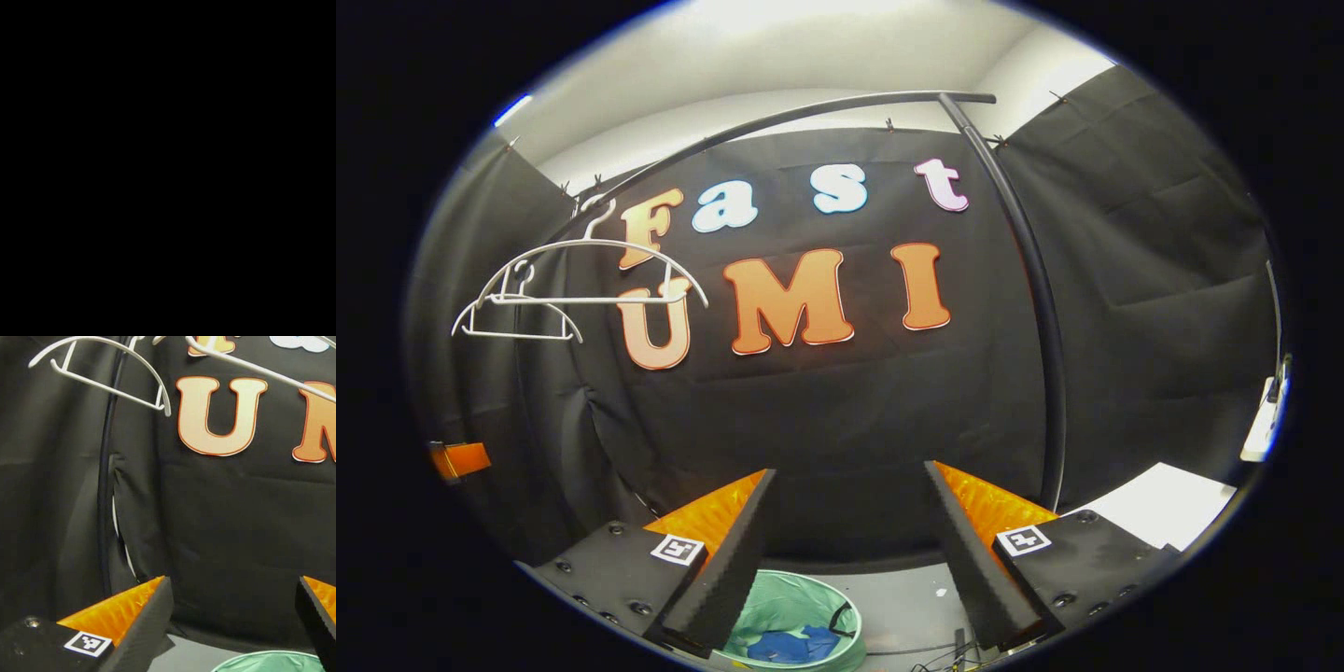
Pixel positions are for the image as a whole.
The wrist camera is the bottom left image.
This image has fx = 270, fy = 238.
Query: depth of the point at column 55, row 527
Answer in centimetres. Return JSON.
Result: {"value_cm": 75.4}
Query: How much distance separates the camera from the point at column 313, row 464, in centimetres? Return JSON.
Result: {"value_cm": 71.5}
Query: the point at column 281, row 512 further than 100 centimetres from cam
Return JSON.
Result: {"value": false}
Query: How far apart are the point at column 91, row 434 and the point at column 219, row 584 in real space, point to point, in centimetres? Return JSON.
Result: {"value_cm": 79.3}
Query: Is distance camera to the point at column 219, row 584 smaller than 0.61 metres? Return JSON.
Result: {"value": false}
